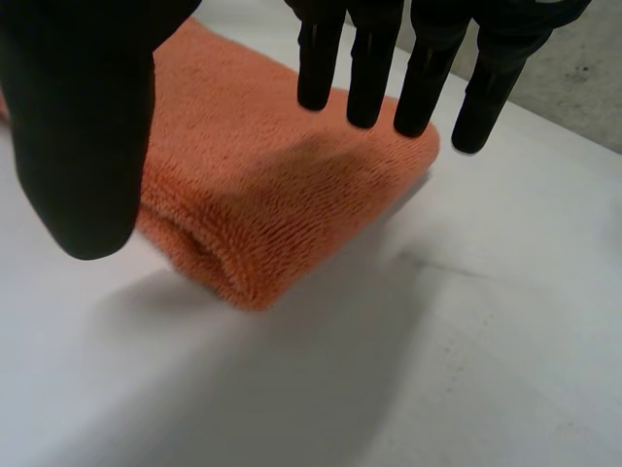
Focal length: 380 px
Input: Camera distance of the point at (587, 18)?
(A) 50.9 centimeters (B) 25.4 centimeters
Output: A
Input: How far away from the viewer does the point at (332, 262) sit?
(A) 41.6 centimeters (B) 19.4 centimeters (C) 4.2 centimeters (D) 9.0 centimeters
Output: B
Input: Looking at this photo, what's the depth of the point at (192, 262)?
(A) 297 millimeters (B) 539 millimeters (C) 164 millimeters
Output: C
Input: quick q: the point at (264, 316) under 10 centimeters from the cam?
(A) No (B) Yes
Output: A
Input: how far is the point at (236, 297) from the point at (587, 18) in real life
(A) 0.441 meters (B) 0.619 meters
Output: B
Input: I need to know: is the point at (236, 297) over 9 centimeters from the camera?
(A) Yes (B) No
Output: A
